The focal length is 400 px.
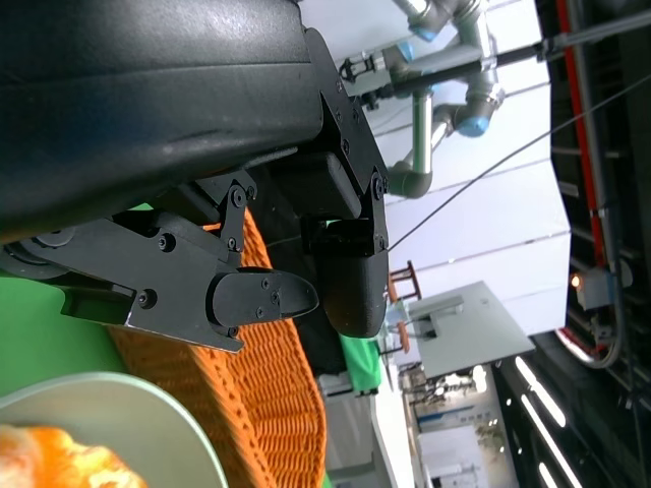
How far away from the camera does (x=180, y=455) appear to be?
8.32 inches

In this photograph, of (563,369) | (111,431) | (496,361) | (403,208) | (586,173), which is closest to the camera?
(111,431)

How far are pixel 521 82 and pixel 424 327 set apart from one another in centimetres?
117.5

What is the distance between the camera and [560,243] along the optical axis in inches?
81.37

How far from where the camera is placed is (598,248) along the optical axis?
380.8 centimetres

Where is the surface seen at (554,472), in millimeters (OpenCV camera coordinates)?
(2684, 2736, 4733)

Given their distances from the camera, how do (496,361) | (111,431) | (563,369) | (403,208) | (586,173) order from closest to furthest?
(111,431), (496,361), (403,208), (586,173), (563,369)

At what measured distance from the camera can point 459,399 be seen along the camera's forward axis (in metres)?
4.53

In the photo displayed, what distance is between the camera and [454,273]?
7.190 ft

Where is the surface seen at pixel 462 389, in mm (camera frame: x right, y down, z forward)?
(1479, 1644, 4495)

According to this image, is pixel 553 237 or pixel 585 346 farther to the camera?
pixel 585 346

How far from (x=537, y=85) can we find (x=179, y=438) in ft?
6.63

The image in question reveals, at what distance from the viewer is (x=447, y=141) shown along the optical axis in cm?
188.9

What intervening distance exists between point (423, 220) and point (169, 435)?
184.4 centimetres

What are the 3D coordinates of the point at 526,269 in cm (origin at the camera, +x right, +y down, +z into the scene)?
(105.2, 13.5, 214.4)

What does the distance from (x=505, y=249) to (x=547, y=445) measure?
387.8 centimetres

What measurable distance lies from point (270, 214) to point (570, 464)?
213.31 inches

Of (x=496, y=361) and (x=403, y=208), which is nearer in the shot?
(x=496, y=361)

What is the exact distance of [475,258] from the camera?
7.019ft

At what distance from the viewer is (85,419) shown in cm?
19.2

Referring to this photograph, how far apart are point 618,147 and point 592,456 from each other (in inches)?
136.10

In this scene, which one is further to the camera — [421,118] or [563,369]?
[563,369]

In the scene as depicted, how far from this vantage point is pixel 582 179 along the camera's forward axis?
377.8cm
